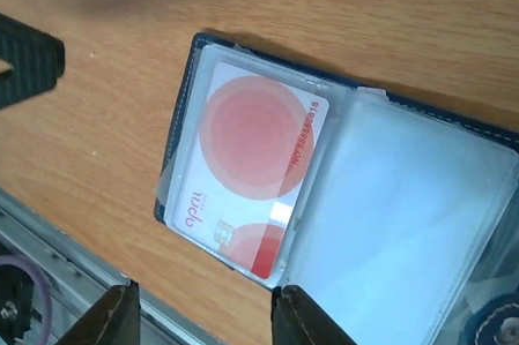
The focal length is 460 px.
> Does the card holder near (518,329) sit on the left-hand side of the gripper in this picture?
no
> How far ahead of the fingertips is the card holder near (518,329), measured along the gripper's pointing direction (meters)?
0.018 meters
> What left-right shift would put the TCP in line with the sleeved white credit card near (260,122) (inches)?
right: 0.9 inches
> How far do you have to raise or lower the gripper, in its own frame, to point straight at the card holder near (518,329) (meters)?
down: 0.026 meters
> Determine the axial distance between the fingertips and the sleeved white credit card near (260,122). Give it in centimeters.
10.6 centimeters
